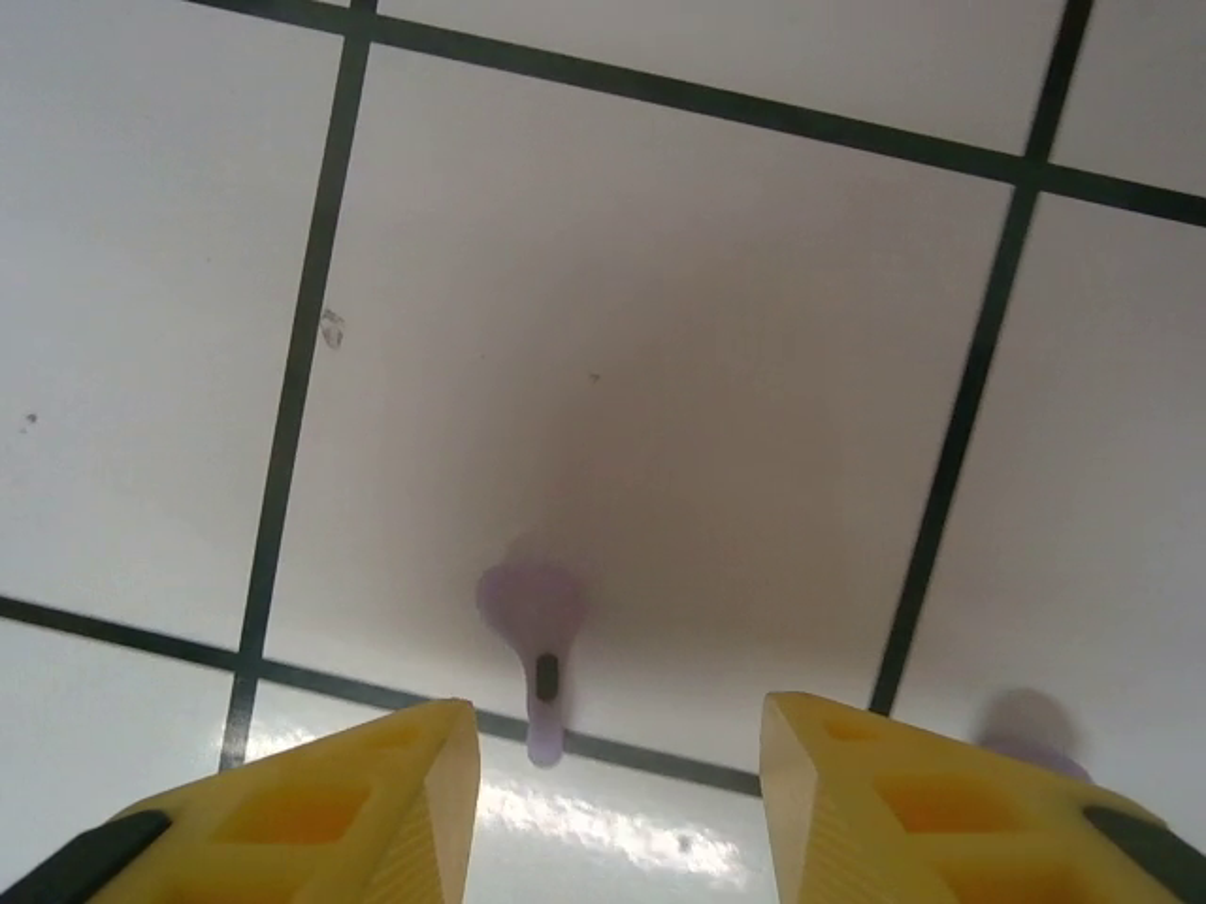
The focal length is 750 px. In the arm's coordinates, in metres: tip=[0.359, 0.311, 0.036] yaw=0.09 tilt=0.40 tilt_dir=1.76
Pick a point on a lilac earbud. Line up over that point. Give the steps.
Lilac earbud: at (530, 601)
Where the gripper would land: (624, 669)
Offset right in the image ≈ -0.014 m
Offset up in the image ≈ 0.011 m
Image right, in the arm's axes = (cos(yaw), sin(yaw)) = (cos(0.09), sin(0.09)) = (0.996, 0.090)
Image up, in the arm's axes = (-sin(yaw), cos(yaw)) = (-0.090, 0.996)
Move = offset right · image right + offset up · image up = -0.014 · (0.996, 0.090) + 0.011 · (-0.090, 0.996) = (-0.015, 0.010) m
New position = tip + move = (0.359, 0.311) + (-0.015, 0.010) = (0.344, 0.321) m
Length of the move = √((-0.015)² + 0.010²) = 0.018 m
Lined up before the move (within 0.02 m)? 0.018 < 0.02, so yes
